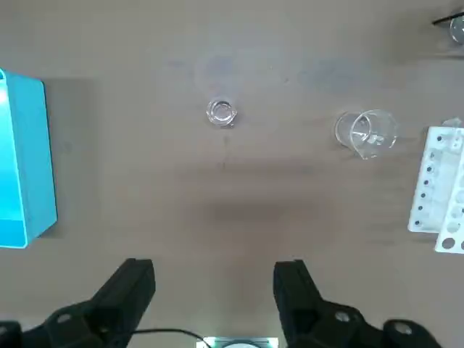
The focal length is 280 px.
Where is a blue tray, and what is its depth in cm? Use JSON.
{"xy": [27, 165], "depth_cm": 52.4}
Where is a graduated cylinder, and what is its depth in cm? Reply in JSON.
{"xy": [366, 133], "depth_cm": 55.1}
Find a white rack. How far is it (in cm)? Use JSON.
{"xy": [438, 199], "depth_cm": 55.1}
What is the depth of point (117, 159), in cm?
58.3
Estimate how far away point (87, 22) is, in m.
0.523
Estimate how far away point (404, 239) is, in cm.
60.3
